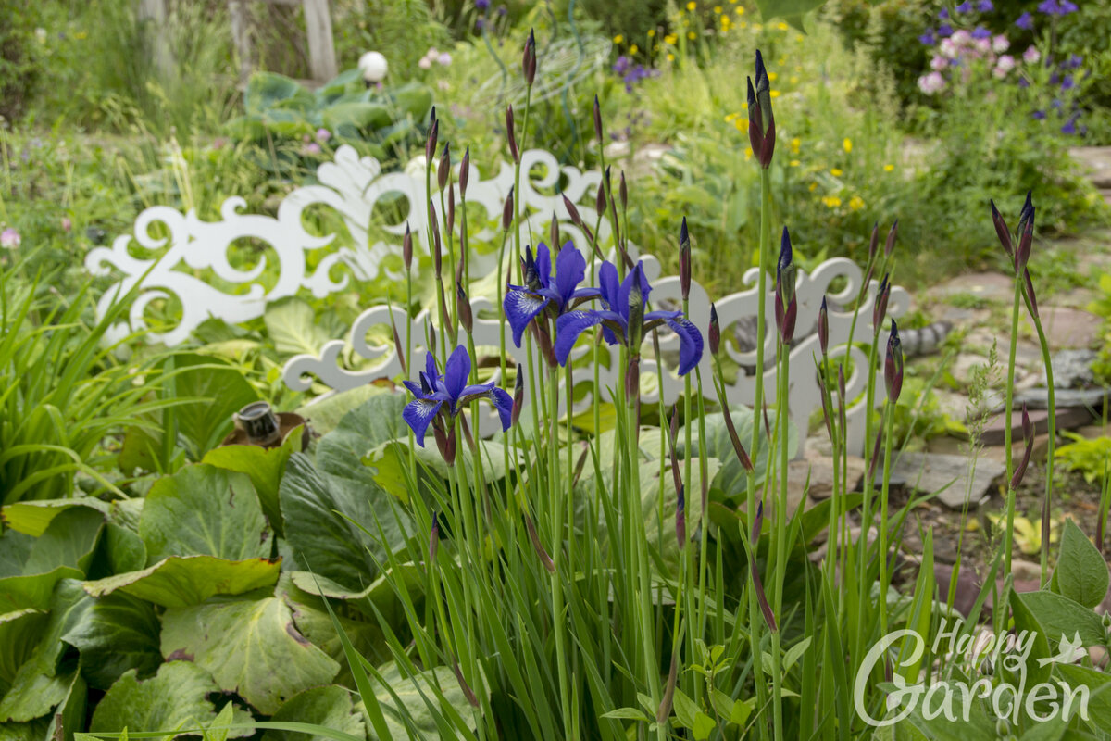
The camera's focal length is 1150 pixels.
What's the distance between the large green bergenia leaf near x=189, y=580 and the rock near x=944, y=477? 98.0 centimeters
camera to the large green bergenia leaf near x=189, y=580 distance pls 89.5 centimeters
